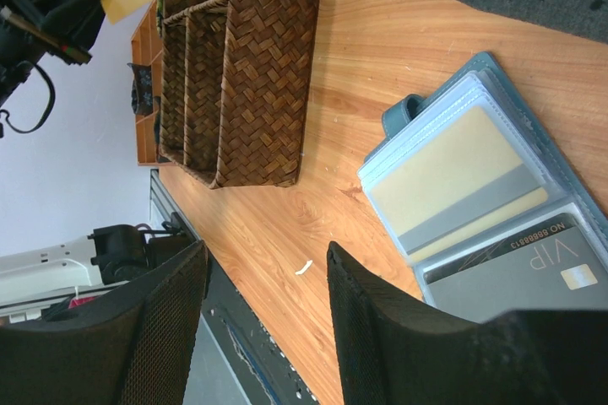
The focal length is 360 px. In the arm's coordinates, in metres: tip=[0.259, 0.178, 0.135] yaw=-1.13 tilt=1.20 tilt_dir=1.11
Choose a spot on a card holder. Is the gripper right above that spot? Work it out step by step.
Card holder: at (469, 179)
Where the gripper would land: (430, 230)
Gap right in the picture: about 0.024 m
Gap up in the picture: about 0.028 m
Picture right, in the arm's axes = (cos(yaw), sin(yaw)) = (cos(-1.13), sin(-1.13)) = (0.427, -0.904)
Picture up, in the arm's axes = (-sin(yaw), cos(yaw)) = (0.904, 0.427)
Move = gap right * picture right + gap up * picture up = 0.024 * (0.427, -0.904) + 0.028 * (0.904, 0.427) = (0.036, -0.010) m
Target = tip + move = (0.259, 0.178) + (0.036, -0.010) = (0.295, 0.168) m
Length of the move = sqrt(0.036^2 + (-0.010)^2) = 0.037 m
Lined up (within 0.02 m)? 0.037 >= 0.02, so no
